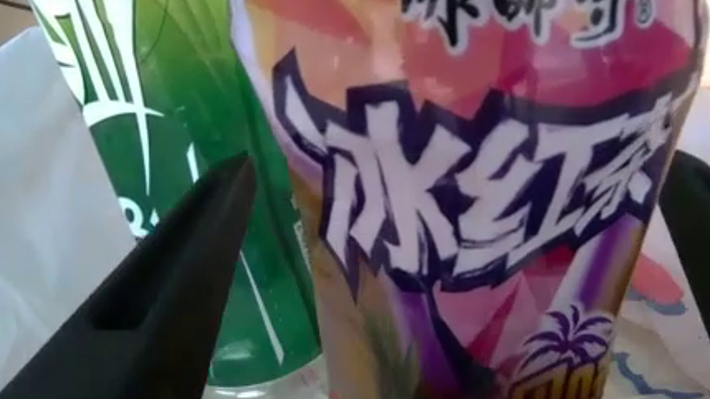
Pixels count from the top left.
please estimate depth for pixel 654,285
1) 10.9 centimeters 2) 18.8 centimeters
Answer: 2
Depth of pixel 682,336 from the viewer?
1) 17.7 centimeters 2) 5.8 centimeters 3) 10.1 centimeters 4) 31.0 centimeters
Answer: 1
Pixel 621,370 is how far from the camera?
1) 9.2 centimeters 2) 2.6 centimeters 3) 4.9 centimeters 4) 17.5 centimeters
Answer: 4
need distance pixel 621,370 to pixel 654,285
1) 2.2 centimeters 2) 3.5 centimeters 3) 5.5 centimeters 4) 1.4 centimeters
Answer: 2
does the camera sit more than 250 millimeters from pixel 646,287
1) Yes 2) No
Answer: 2
